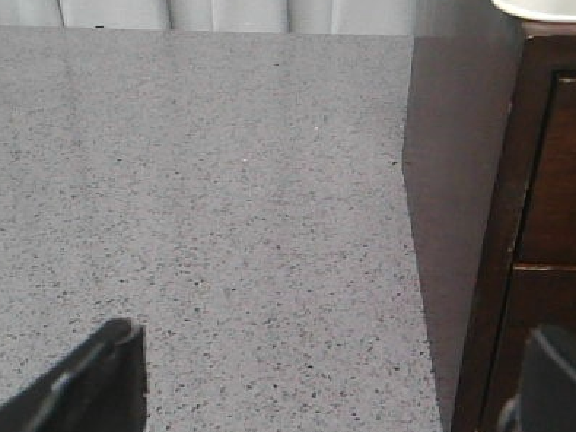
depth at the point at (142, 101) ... 0.618 m
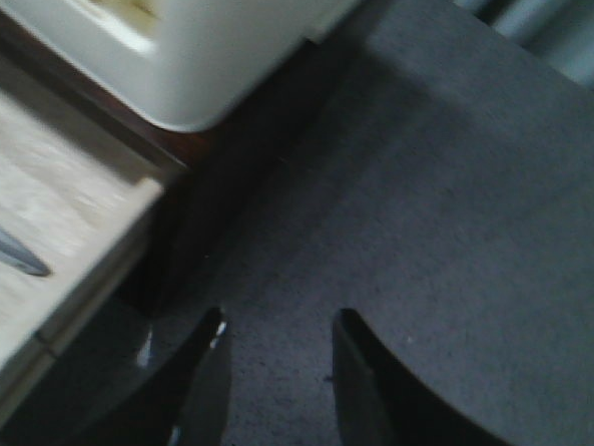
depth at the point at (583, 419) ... 0.412 m
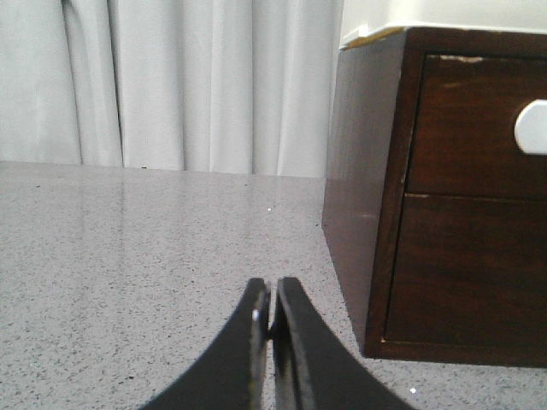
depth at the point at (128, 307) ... 0.325 m
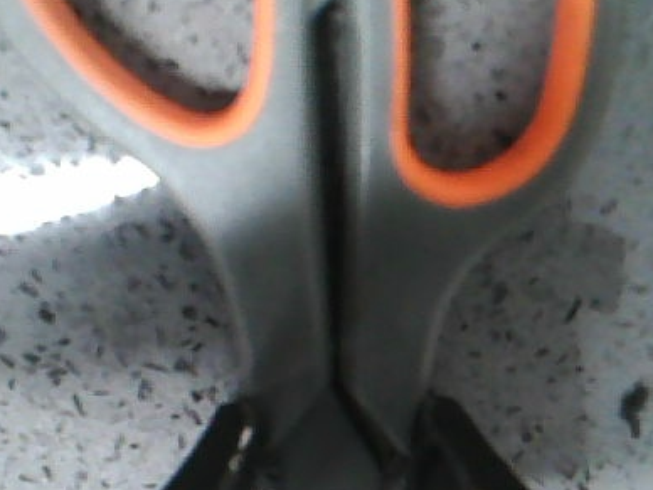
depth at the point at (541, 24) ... 0.112 m
